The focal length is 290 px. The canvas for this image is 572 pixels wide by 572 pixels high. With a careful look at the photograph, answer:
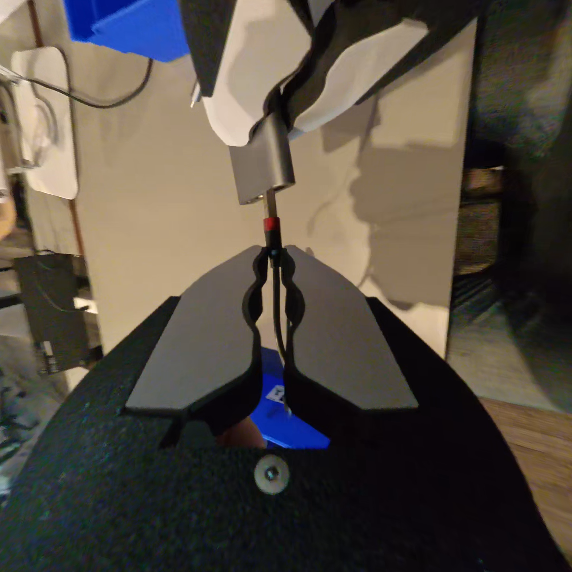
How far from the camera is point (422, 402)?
6.7cm

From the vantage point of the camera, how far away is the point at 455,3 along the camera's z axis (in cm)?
8.2

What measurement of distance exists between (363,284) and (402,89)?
17.5 cm

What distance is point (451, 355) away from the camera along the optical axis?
42.1 cm

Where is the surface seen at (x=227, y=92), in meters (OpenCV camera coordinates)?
(-0.021, -0.069, 0.099)

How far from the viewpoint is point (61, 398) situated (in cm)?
264.3

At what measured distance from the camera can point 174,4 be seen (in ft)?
0.72

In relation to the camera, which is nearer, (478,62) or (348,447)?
(348,447)

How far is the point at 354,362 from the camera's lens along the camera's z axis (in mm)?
75

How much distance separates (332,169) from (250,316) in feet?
0.78

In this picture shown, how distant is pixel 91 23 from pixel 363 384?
396 mm

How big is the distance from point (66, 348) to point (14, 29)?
584mm

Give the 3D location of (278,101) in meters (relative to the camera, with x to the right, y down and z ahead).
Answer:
(-0.004, -0.082, 0.125)

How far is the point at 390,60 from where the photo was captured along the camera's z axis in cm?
10.3

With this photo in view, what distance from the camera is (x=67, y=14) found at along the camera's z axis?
250 millimetres

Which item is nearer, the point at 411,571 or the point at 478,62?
the point at 411,571

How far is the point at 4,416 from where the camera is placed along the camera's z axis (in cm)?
328.1

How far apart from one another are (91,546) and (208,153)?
36.5 centimetres

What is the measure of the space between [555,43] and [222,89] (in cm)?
39.1

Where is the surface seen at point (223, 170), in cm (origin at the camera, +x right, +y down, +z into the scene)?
(-7.5, -13.8, 33.9)
